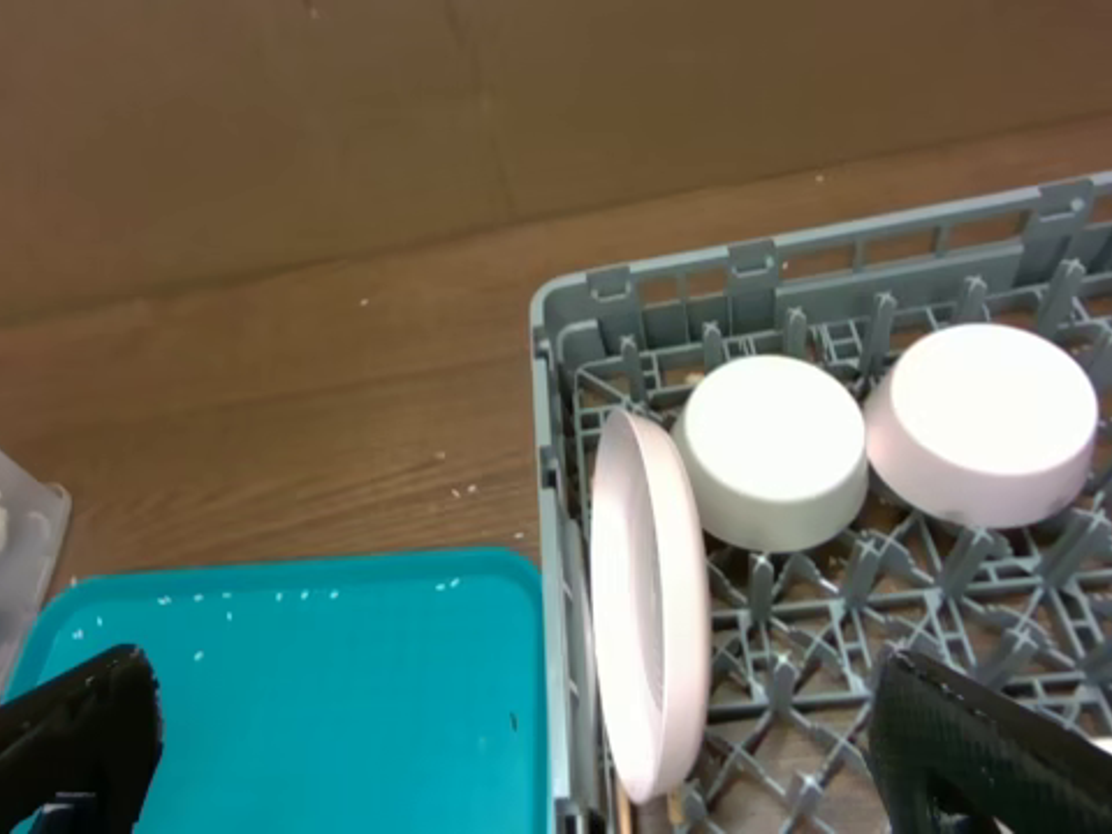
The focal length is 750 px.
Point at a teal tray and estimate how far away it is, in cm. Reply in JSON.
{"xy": [350, 668], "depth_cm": 50.4}
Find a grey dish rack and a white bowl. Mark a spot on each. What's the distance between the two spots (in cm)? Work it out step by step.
Grey dish rack: pixel (1092, 605), depth ≈ 39.8 cm
White bowl: pixel (978, 408), depth ≈ 39.8 cm
Gap across the image ≈ 12.2 cm
Depth gap = 39.8 − 39.8 = 0.0 cm
Distance = √(gap across the image² + depth gap²) = √(12.2² + 0.0²) = 12.2 cm
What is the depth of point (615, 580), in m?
0.438
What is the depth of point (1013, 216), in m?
0.495
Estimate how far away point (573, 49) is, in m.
0.577
